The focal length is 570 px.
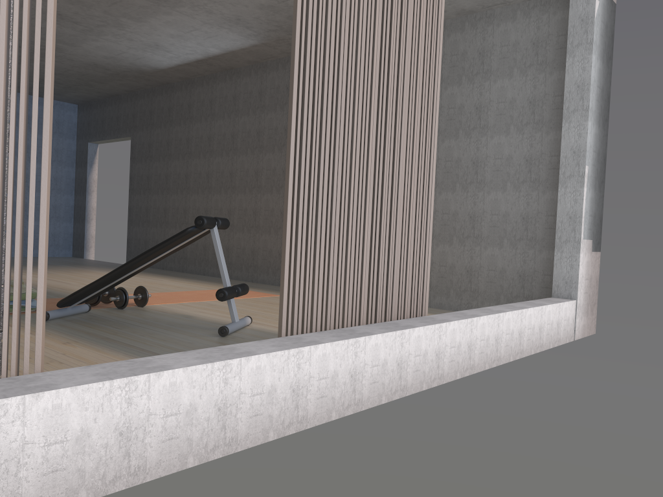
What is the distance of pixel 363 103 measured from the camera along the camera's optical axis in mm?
2613

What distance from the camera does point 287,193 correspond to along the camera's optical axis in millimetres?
2295

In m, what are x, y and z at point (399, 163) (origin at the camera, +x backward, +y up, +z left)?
(-2.86, 0.42, -0.34)

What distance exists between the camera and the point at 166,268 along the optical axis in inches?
335

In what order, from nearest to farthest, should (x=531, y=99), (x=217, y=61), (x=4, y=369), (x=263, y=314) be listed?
1. (x=4, y=369)
2. (x=263, y=314)
3. (x=531, y=99)
4. (x=217, y=61)

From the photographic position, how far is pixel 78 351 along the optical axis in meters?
2.98

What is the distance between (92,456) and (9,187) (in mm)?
737

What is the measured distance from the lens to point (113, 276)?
378 centimetres

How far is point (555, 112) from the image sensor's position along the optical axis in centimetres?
480

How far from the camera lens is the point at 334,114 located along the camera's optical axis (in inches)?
96.9

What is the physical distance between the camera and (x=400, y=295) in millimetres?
2922

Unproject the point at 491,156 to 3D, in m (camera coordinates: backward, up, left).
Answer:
(-5.17, 0.83, -1.44)

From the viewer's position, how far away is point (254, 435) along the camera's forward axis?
1.93m

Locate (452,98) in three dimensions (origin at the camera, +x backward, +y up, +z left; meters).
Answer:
(-5.43, 1.42, -1.15)

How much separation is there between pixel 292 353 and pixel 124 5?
478cm

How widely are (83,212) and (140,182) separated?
76.3 inches

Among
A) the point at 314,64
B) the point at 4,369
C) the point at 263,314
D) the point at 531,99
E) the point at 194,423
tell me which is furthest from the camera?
the point at 531,99

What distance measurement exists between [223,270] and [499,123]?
288cm

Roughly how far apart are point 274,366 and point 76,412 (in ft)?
2.28

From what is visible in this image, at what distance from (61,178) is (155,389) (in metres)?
9.80

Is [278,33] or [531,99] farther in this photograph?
[278,33]

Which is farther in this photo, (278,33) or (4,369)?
(278,33)

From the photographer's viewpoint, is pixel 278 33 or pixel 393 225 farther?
pixel 278 33
